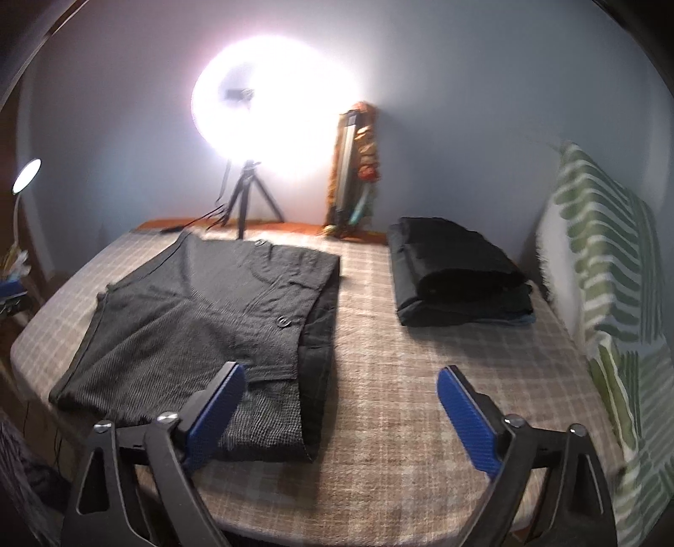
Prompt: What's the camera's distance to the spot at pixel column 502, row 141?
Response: From the look of it, the spot at pixel column 502, row 141 is 0.472 m from the camera.

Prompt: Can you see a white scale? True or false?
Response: false

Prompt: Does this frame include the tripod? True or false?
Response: true

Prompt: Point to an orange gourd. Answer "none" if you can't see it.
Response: none

